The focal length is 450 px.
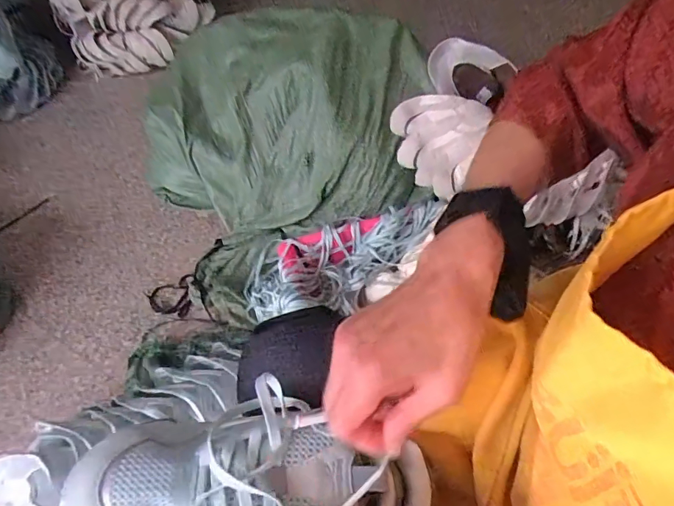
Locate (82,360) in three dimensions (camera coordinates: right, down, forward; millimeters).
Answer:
(-498, 211, 889)

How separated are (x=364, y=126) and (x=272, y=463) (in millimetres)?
711

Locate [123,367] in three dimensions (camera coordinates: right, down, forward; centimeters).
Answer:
(-40.6, 21.9, 86.5)

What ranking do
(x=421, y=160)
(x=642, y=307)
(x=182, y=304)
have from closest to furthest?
1. (x=642, y=307)
2. (x=421, y=160)
3. (x=182, y=304)

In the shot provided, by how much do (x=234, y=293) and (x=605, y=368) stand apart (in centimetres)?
79.9

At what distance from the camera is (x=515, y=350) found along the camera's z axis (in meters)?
0.338

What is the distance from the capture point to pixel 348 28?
2.782 feet

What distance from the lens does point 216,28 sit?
0.895m

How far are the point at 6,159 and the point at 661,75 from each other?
1.344 meters

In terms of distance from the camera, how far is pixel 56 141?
1133 mm

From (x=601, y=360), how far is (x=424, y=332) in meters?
0.096

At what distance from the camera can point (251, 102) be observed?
95.3 centimetres

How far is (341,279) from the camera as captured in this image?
86.4 cm

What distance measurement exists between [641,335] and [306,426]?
216 millimetres

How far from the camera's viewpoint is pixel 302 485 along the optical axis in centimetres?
29.7

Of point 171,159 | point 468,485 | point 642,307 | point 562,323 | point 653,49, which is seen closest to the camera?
point 562,323

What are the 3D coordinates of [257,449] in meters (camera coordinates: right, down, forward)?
(-0.054, 0.134, 0.304)

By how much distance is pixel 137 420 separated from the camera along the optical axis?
2.199 ft

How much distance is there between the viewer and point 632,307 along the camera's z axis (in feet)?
0.786

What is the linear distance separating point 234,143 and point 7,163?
1.995ft

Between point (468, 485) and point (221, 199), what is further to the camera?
point (221, 199)

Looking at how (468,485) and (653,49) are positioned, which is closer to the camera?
(653,49)
